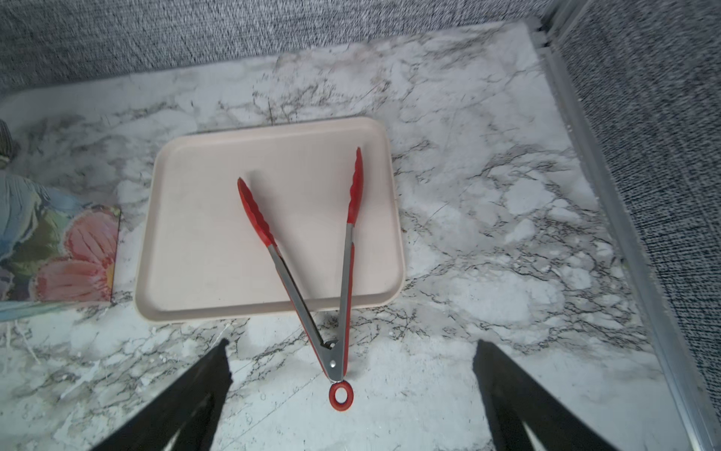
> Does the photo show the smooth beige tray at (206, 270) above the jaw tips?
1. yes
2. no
1. yes
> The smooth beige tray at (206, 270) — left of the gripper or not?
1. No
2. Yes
2. Yes
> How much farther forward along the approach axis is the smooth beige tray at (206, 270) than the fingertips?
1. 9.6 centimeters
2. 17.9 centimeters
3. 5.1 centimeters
2. 17.9 centimeters
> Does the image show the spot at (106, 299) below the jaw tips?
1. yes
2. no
2. no
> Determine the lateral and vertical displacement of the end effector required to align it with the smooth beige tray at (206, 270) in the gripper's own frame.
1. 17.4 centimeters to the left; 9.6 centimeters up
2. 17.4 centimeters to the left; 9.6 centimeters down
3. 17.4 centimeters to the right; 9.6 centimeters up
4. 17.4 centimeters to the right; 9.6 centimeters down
2. 17.4 centimeters to the left; 9.6 centimeters down
